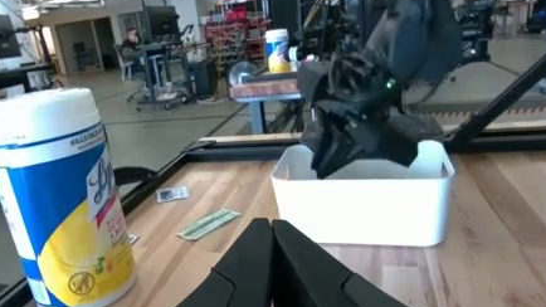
Prompt: Are the camera and the surface at (x=184, y=219) separated by more than 0.44 meters? Return a boolean.
Response: true

Prompt: How far from the camera would you say the surface at (x=245, y=233) is (m)?
Response: approx. 0.095 meters

Prompt: Can you tell if the surface at (x=545, y=96) is closer to the camera than the surface at (x=214, y=49)? Return a boolean.
Response: true

Prompt: Tell me how far into the scene the surface at (x=151, y=297) sits, measured from the camera. I need it in m.
Response: approx. 0.399 meters

Prompt: So how far away from us is the surface at (x=150, y=140) in this picture (m)?
Response: approx. 3.576 meters

Prompt: So how far away from us is the surface at (x=189, y=4) in this picture (m)?
Response: approx. 5.028 meters

Prompt: If you stretched a string from the surface at (x=245, y=233) straight to the surface at (x=189, y=4), how long would it be (m)?
Response: approx. 5.372 meters

